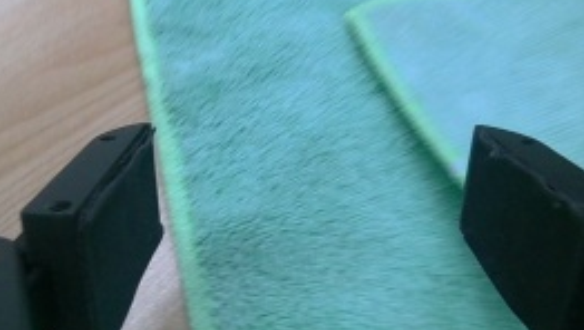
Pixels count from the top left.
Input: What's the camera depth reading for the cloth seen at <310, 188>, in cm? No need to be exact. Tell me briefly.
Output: The depth at the cloth seen at <310, 188> is 17 cm.
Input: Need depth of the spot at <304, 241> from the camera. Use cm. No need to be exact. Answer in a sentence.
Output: The image puts the spot at <304, 241> at a depth of 16 cm.
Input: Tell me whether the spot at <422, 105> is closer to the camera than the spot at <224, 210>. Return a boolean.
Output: false
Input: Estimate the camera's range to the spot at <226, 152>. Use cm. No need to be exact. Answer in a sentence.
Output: The spot at <226, 152> has a depth from the camera of 17 cm.
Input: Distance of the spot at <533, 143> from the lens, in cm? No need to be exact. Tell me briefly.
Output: The depth at the spot at <533, 143> is 10 cm.
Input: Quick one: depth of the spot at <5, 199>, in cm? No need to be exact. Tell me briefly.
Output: The spot at <5, 199> sits 15 cm from the camera.
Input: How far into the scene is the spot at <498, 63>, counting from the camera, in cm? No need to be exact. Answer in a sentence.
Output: The range from the camera to the spot at <498, 63> is 21 cm.
